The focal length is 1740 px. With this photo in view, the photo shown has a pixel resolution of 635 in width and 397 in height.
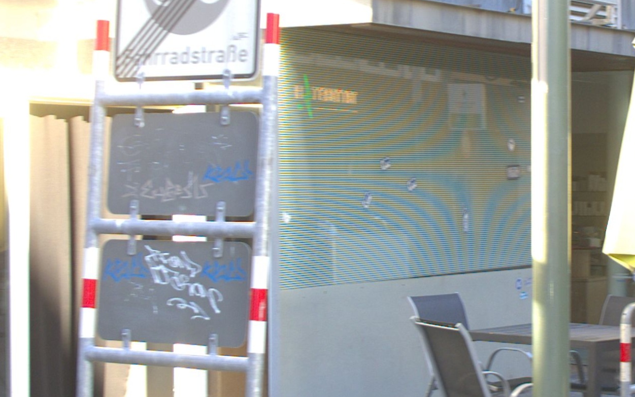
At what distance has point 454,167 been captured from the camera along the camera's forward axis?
11682 millimetres

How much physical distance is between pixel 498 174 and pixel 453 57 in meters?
0.99

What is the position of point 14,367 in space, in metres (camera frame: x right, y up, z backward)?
(-1.55, -0.86, -8.94)

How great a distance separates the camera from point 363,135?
10740 millimetres

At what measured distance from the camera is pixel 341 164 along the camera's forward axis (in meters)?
10.5

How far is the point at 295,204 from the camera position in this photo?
10208mm

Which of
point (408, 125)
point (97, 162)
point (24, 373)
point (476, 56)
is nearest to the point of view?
point (24, 373)

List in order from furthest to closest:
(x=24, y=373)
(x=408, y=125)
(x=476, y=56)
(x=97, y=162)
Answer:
(x=476, y=56) > (x=408, y=125) > (x=97, y=162) > (x=24, y=373)

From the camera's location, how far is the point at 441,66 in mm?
11544

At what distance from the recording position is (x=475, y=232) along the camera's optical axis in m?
11.9

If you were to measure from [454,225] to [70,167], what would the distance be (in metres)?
3.12

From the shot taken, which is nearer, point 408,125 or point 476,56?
point 408,125

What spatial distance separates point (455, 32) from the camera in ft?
33.5

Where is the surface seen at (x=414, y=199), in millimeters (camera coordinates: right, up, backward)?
(626, -5, -11253)

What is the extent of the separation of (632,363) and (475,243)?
3349 millimetres

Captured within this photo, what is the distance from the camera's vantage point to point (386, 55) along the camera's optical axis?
10974mm

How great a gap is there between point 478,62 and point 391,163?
1407 mm

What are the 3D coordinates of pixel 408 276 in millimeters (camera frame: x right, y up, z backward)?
(586, -500, -11173)

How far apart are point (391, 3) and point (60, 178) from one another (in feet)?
6.76

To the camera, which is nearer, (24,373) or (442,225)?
(24,373)

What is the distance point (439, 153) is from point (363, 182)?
0.98 m

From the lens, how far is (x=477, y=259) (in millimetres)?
11982

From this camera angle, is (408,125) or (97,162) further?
(408,125)
